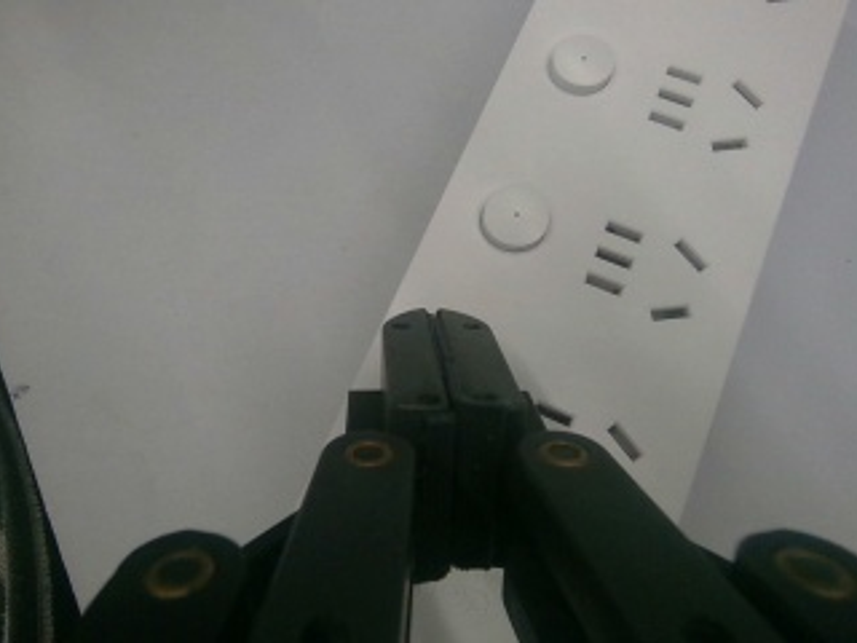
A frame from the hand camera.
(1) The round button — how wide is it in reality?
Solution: 1.5 cm
